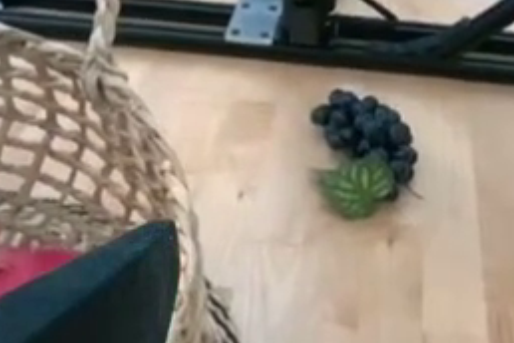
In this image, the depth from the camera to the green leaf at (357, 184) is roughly 52 centimeters.
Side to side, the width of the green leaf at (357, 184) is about 6 centimeters.
